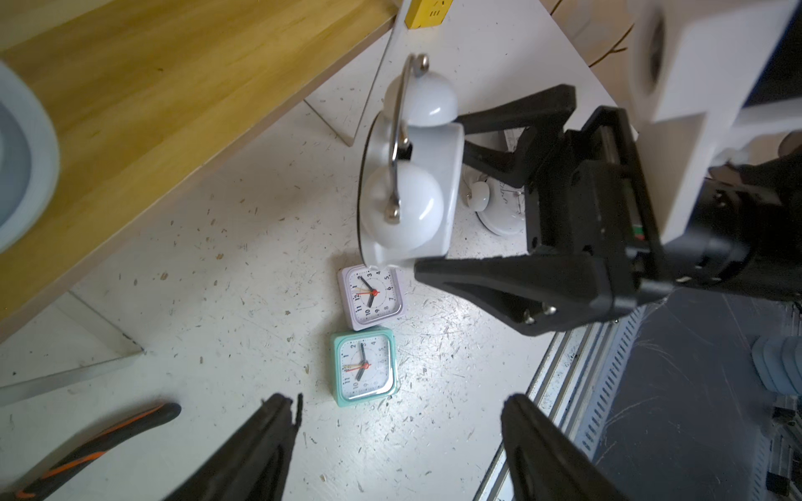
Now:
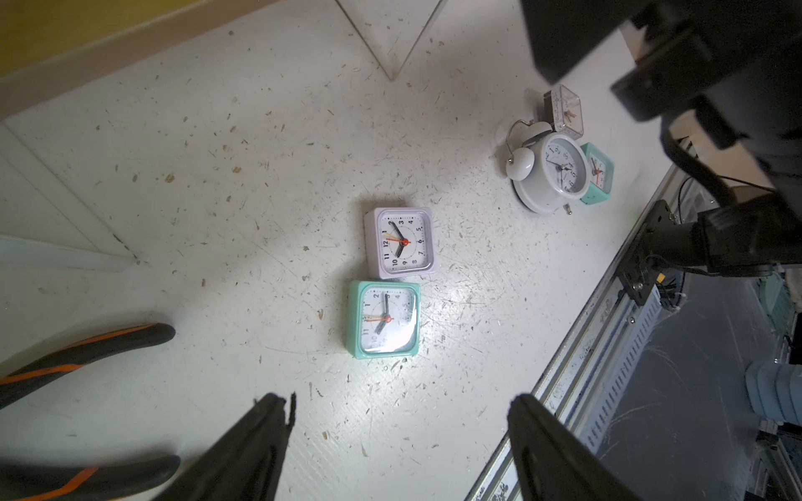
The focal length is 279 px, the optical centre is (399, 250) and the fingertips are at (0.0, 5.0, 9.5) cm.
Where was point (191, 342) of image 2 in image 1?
[196, 413]
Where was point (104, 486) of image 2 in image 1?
out of view
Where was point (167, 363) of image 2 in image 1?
[177, 436]
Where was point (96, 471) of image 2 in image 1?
out of view
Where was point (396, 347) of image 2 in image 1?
[376, 390]
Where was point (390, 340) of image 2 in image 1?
[371, 384]
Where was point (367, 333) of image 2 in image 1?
[349, 381]
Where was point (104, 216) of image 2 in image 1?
[114, 319]
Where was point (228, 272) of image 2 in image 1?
[221, 347]
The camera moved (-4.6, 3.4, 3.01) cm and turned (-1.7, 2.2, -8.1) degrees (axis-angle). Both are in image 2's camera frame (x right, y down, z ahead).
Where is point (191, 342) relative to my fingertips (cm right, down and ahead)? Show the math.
Same point in image 1: (196, 413)
Lens distortion: small, but non-square pixels can throw off triangulation
Depth ≈ 20.1 cm
Right of the camera ≈ -15.0 cm
Down from the camera ≈ 6.2 cm
Offset = (right, down, depth) - fingertips = (-15.0, 6.2, 20.1) - (0.0, 5.0, 9.5) = (-15.0, 1.2, 10.6) cm
Between the fingers? no
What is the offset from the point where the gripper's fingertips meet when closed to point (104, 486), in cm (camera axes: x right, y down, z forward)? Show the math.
Same point in image 1: out of view, so can't triangulate
Depth ≈ 16.4 cm
Right of the camera ≈ -17.4 cm
Down from the camera ≈ 13.0 cm
Offset = (right, down, depth) - fingertips = (-17.4, 13.0, 16.4) - (0.0, 5.0, 9.5) = (-17.4, 8.0, 6.9) cm
Between the fingers? no
